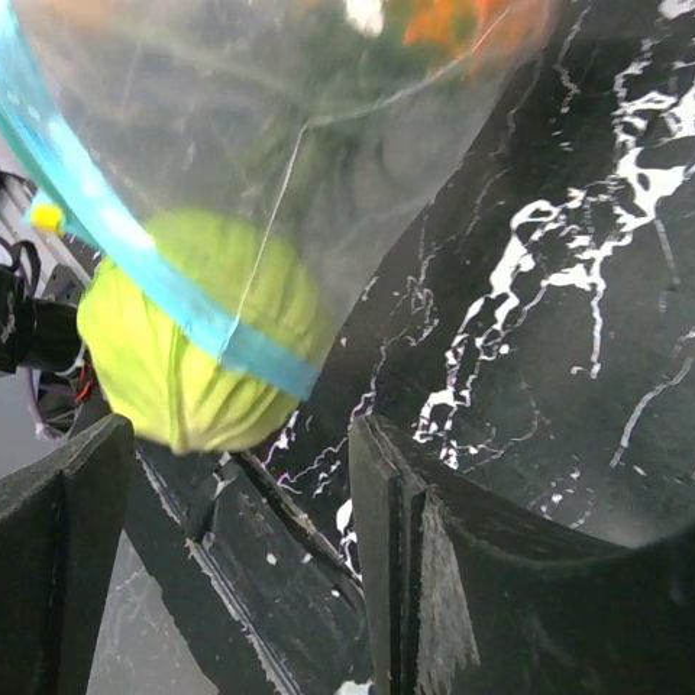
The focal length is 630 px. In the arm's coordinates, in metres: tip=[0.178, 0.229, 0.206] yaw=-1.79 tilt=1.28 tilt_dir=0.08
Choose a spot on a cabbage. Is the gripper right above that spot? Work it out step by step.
Cabbage: at (199, 406)
Going straight down, the gripper lands at: (542, 474)
Offset right in the picture ≈ -0.056 m
Offset up in the picture ≈ 0.018 m
Picture right, in the arm's axes = (cos(yaw), sin(yaw)) = (cos(-1.79), sin(-1.79)) = (-0.217, -0.976)
Picture up, in the arm's axes = (-sin(yaw), cos(yaw)) = (0.976, -0.217)
Move = offset right · picture right + offset up · picture up = -0.056 · (-0.217, -0.976) + 0.018 · (0.976, -0.217) = (0.030, 0.051) m
Target = tip + move = (0.178, 0.229) + (0.030, 0.051) = (0.208, 0.280) m
Distance to move = √(0.030² + 0.051²) = 0.059 m
Lined up (within 0.02 m)? 0.059 ≥ 0.02, so no
